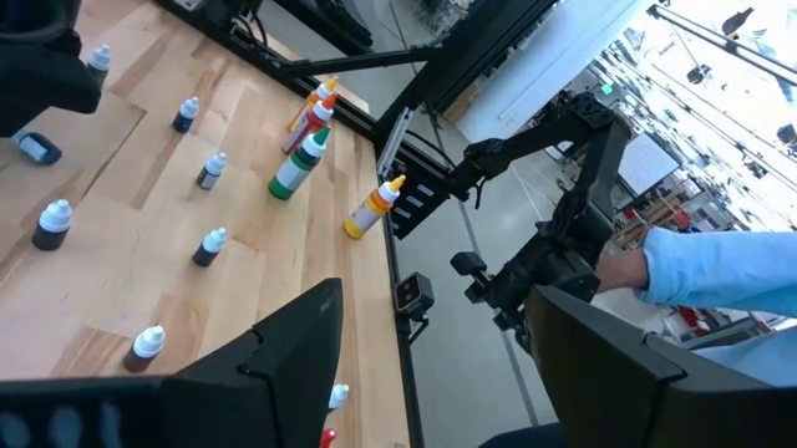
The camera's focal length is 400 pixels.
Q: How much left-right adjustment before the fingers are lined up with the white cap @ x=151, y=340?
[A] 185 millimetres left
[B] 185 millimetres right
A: [A]
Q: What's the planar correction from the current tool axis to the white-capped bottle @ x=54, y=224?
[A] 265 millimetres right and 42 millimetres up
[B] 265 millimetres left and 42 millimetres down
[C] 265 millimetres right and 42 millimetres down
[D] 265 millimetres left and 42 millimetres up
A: [B]
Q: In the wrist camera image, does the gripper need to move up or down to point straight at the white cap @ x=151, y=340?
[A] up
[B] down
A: [B]
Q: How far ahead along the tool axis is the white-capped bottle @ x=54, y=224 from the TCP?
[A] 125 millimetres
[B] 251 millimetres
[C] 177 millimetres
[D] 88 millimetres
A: [C]
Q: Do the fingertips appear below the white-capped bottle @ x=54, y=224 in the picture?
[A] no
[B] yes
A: [B]
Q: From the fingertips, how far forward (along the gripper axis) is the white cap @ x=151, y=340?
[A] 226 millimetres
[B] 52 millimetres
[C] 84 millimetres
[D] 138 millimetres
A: [D]
